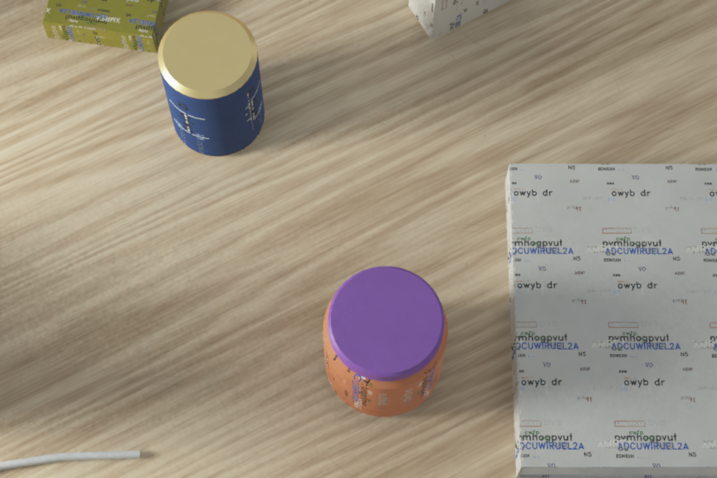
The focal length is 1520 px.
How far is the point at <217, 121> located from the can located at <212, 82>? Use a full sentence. Between the point at <217, 121> and the can located at <212, 82>, the distance is 4.4 centimetres.
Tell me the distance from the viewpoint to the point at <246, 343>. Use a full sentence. The camera sees the point at <246, 343> at a depth of 115.8 centimetres.
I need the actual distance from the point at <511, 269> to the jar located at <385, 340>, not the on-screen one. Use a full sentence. The straight-line distance between the point at <511, 269> and the jar located at <385, 340> is 14.9 centimetres.
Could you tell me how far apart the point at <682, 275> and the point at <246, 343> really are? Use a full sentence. The distance of the point at <682, 275> from the point at <246, 343> is about 33.4 centimetres.
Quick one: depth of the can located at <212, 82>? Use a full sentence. The can located at <212, 82> appears at a camera distance of 111.7 centimetres.
